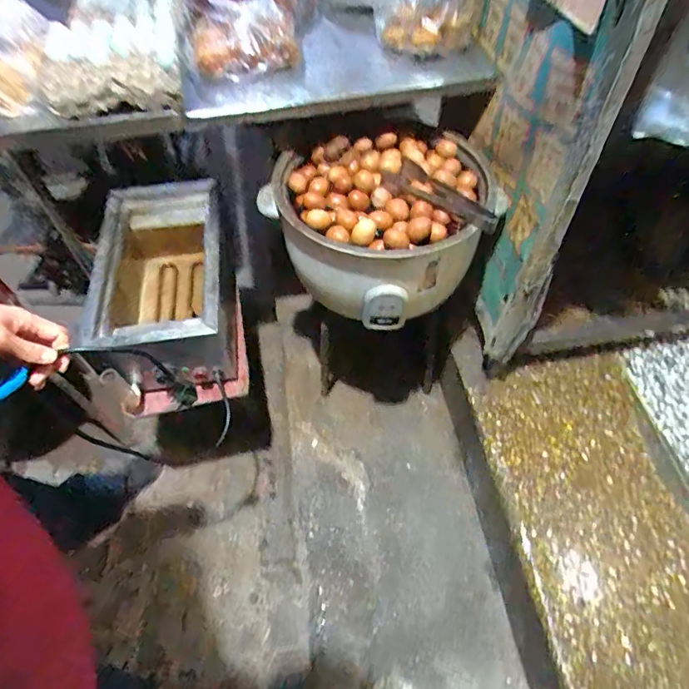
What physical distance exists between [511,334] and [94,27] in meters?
1.158

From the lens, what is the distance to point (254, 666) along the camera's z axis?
1126mm

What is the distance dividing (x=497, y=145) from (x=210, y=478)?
43.96 inches

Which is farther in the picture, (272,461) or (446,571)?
(272,461)

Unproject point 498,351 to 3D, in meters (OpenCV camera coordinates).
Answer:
(0.338, 0.016, 1.054)

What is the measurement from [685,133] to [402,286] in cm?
50.7

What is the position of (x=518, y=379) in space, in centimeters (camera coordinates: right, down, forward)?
(41.0, 8.1, 112.5)

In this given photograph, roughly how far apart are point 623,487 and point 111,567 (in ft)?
4.026

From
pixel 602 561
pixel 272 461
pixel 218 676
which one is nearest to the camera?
pixel 602 561

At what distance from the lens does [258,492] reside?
134.7 centimetres

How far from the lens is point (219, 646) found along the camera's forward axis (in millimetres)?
1154

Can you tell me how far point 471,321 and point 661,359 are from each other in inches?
19.45

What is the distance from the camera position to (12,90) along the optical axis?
104.8 cm

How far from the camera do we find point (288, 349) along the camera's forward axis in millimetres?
1438

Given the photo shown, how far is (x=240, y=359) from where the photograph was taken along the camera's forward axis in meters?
1.095

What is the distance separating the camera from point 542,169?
929 millimetres

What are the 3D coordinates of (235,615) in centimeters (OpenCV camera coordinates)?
(-27.2, 67.4, 119.1)

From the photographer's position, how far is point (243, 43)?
860 mm

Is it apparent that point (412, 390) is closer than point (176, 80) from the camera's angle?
No

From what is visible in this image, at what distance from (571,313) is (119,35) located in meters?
1.224

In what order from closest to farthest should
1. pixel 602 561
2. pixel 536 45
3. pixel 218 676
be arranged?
1. pixel 536 45
2. pixel 602 561
3. pixel 218 676

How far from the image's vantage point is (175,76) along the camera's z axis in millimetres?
976

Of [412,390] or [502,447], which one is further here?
[412,390]
